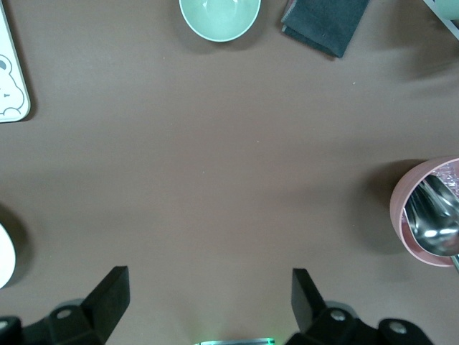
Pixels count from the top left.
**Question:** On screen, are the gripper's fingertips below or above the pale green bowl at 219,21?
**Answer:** below

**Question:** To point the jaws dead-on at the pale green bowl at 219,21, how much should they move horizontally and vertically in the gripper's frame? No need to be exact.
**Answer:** left by 1 centimeter, then up by 27 centimeters

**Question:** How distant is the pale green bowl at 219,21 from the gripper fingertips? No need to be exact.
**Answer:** 42 centimeters

